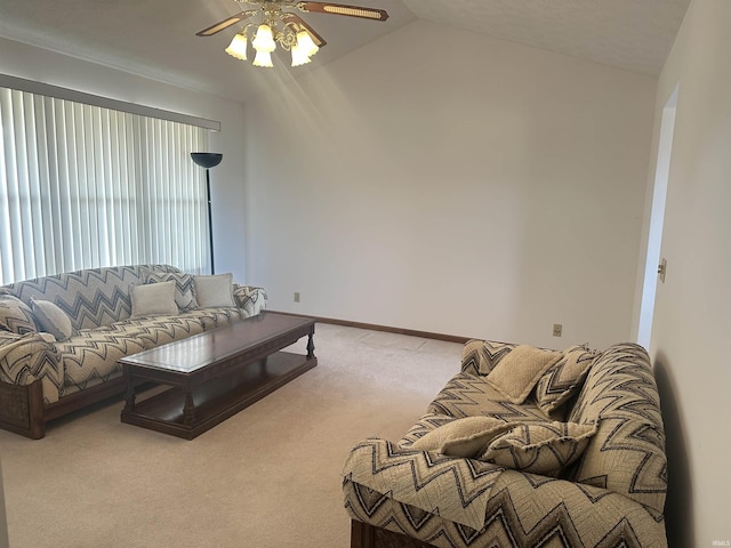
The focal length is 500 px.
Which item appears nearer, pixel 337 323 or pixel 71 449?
pixel 71 449

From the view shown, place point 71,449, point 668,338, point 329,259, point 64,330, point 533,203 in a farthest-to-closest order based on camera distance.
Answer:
point 329,259 > point 533,203 > point 64,330 > point 71,449 > point 668,338

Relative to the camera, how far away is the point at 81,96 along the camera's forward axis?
397cm

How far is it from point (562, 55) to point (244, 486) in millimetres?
4158

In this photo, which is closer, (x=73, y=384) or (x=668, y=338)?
(x=668, y=338)

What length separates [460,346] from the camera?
500 centimetres

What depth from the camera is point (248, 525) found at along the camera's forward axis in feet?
7.30

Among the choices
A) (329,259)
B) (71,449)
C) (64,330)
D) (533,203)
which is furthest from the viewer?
(329,259)

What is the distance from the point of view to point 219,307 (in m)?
4.70

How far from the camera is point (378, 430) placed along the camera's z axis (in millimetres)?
3170

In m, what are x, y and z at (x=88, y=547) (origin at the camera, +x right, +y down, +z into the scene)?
(-1.14, 1.13, 2.06)

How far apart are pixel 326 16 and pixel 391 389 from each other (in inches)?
128

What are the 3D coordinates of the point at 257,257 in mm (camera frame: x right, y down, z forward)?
(-1317, -202, 6090)

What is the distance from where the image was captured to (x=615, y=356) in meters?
2.29

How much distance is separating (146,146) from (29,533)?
3569 millimetres

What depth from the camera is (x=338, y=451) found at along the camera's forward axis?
9.53 ft

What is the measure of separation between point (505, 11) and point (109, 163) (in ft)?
11.5

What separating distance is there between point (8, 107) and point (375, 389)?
3370mm

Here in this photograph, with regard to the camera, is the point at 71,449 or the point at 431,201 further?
the point at 431,201

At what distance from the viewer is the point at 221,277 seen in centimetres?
485

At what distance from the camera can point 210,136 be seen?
551 centimetres

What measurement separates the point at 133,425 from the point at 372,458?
2.14 m

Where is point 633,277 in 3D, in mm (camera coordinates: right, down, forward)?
(2321, 35, 4324)
